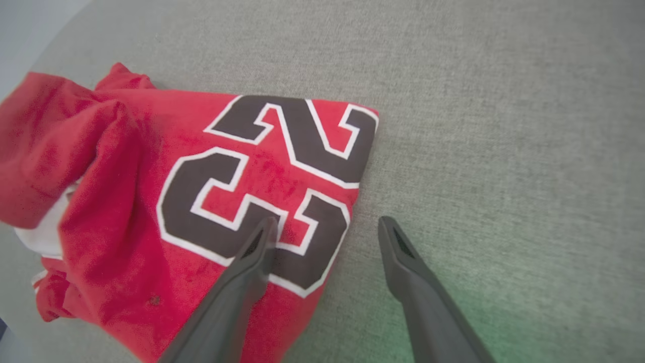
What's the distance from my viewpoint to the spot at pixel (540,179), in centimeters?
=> Depth: 9.9 centimeters.
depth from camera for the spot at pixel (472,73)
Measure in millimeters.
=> It's about 125 millimeters away.
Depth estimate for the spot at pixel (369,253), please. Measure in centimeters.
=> Maybe 11.0 centimeters.
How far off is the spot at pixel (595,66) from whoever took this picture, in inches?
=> I'd say 4.3 inches.
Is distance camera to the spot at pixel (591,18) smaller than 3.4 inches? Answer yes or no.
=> no
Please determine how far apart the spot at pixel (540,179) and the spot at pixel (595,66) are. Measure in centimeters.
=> approx 6.7 centimeters
